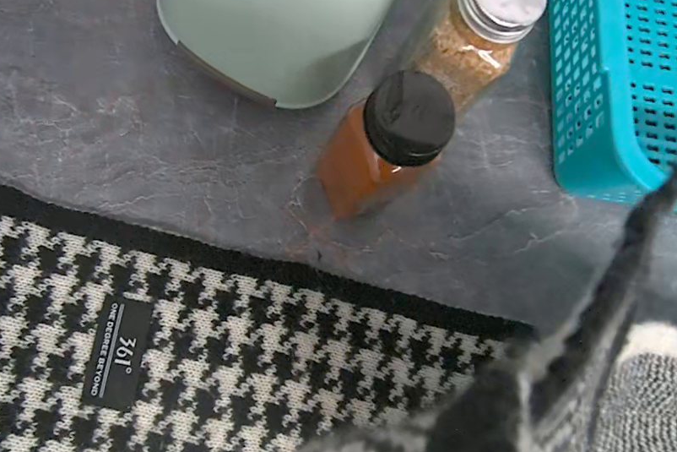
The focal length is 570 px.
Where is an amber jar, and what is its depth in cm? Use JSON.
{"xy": [484, 13], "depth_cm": 27.2}
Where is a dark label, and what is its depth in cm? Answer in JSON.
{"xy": [125, 326], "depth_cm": 32.0}
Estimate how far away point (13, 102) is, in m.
0.343
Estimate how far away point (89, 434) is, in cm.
30.7
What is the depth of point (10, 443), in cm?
30.0
